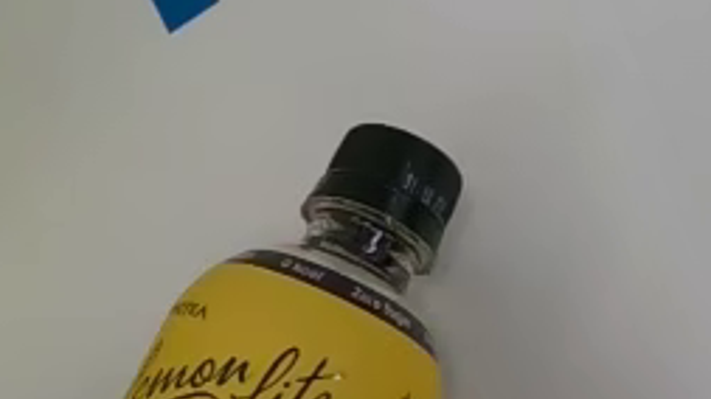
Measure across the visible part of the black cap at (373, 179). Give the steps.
True size ~ 2.9 cm
Edge pixels: (330, 166), (453, 205)
Size in pixels = sqrt((453 - 330)**2 + (205 - 166)**2) = 129 px
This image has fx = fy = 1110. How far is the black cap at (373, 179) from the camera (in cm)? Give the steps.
Distance from the camera = focal length * true size / size in pixels = 1110 * 2.9 / 129 = 25.0 cm
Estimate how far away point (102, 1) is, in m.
0.36
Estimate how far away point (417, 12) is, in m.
0.32
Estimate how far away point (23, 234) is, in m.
0.33
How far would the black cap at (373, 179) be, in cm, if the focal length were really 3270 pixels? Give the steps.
Distance from the camera = focal length * true size / size in pixels = 3270 * 2.9 / 129 = 73.5 cm
